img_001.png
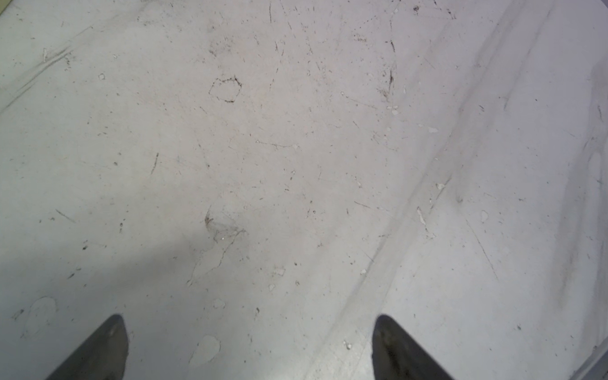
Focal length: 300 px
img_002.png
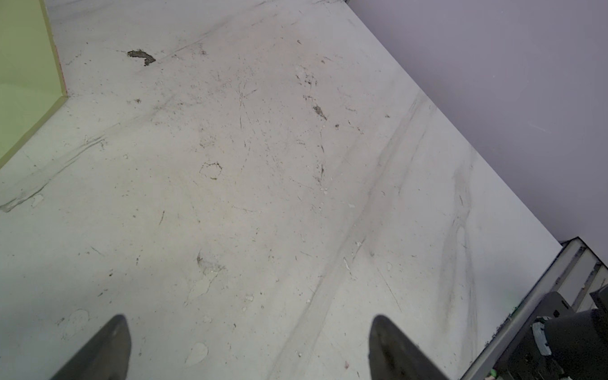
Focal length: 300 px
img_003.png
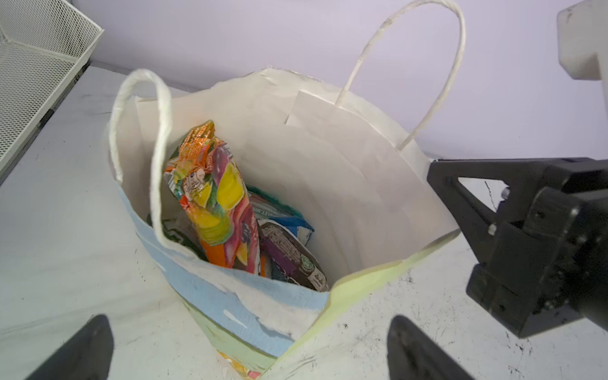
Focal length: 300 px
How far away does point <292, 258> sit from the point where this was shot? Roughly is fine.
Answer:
333 millimetres
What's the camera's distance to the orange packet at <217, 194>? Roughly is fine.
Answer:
242 millimetres
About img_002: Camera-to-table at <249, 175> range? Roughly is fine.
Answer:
328 millimetres
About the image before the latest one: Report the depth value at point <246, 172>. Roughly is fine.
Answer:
328 millimetres
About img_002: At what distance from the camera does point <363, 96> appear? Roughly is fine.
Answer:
553 millimetres
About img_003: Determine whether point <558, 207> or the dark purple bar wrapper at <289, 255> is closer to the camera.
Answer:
point <558, 207>
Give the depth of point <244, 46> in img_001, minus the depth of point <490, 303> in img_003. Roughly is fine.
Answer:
58 millimetres
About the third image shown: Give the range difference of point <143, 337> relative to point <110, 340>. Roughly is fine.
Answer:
257 millimetres
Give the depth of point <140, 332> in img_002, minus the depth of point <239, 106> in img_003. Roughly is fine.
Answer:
-86 millimetres
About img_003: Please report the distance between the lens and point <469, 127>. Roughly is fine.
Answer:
664 millimetres
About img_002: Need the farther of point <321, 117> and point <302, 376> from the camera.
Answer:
point <321, 117>
